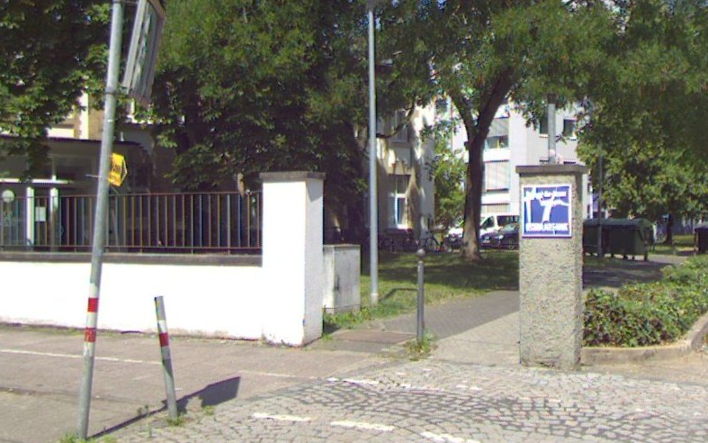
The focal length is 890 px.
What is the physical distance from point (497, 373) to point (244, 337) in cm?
337

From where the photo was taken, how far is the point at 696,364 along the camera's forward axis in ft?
28.4

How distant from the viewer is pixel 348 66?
17.2 meters

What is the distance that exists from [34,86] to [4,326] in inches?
443

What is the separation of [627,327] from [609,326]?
20 centimetres

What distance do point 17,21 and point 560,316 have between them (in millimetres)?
20481

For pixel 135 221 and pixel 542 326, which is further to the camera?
pixel 135 221

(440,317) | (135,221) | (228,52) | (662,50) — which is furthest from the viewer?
(135,221)

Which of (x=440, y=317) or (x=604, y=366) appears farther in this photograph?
(x=440, y=317)

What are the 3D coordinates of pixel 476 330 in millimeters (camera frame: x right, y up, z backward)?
(1473, -1271, -10751)

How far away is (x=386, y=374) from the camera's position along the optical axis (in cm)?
825

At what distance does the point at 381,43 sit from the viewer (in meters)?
16.3

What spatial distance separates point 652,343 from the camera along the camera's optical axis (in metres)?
9.06

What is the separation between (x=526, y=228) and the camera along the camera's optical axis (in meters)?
8.97

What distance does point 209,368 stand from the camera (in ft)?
28.3

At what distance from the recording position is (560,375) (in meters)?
8.14

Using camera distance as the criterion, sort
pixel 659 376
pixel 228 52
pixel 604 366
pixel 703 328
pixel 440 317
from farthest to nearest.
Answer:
pixel 228 52 > pixel 440 317 > pixel 703 328 > pixel 604 366 > pixel 659 376

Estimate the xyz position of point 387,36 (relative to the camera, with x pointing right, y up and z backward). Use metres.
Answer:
(0.64, 3.40, -16.96)

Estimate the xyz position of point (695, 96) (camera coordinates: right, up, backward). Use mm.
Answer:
(6494, 2278, -16996)

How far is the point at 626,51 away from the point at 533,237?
723 cm

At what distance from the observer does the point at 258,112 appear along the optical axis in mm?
19003

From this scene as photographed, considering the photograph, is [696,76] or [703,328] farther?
[696,76]

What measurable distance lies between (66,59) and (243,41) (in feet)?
15.7
